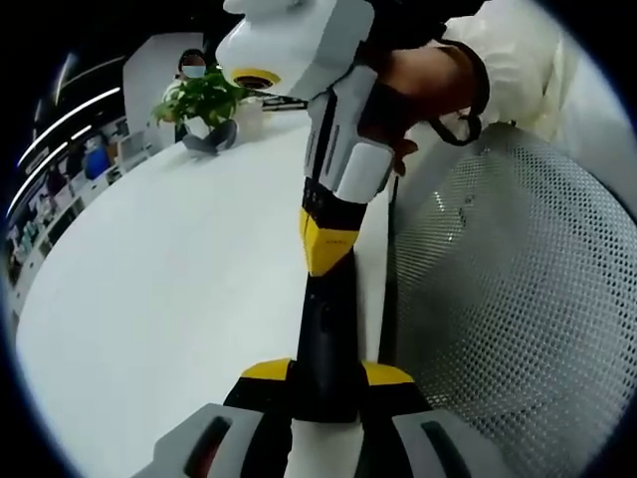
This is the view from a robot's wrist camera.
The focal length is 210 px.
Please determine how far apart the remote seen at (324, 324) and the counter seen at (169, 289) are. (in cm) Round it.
16 cm.

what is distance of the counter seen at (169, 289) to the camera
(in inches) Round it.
6 in.

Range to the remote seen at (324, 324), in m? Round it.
0.13 m.

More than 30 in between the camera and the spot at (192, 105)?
No.

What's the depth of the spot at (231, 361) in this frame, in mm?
121 mm.

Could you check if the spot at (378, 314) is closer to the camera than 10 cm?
No.

